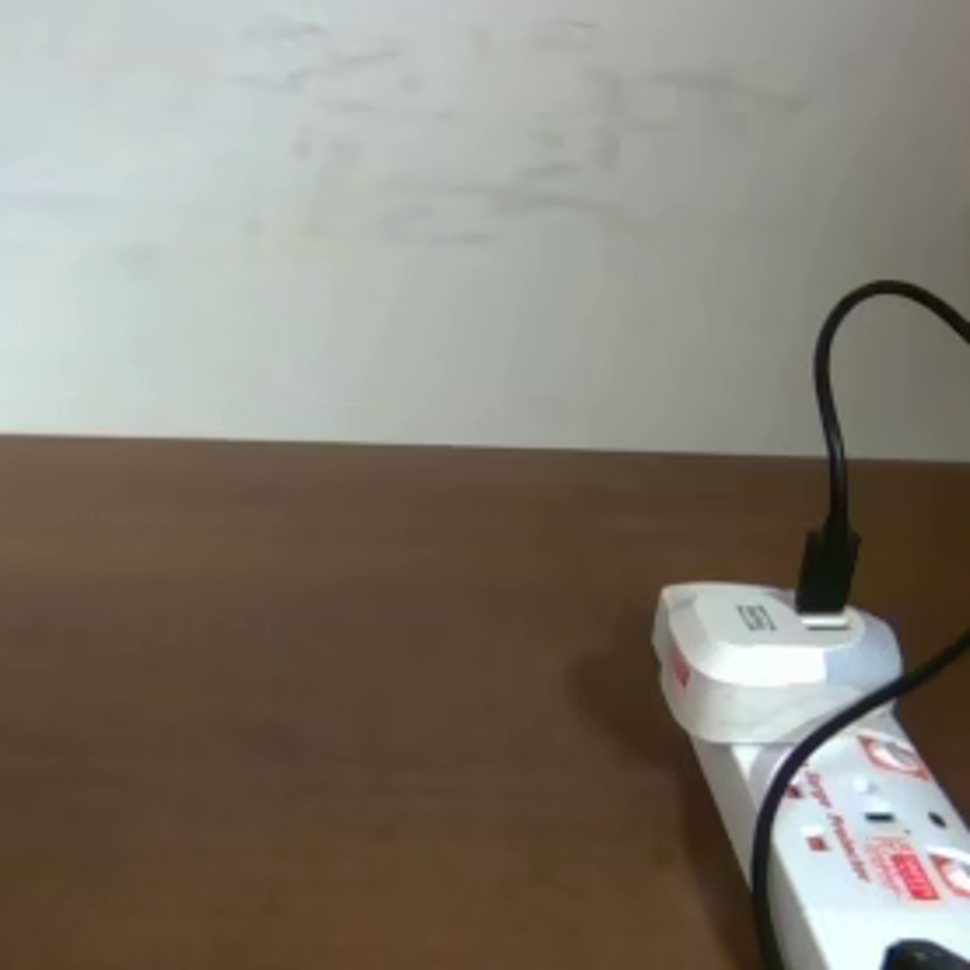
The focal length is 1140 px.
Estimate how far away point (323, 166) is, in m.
0.562
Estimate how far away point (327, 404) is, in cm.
62.3
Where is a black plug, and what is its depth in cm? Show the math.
Pixel: (835, 544)
Endpoints: (818, 614), (836, 521)
Apparent size = sqrt((836 - 818)^2 + (614 - 521)^2) = 95 px
Real size: about 3.0 cm
Distance from the camera = focal length * real size / apparent size = 1140 * 3.0 / 95 = 36.0 cm
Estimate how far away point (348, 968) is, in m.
0.311
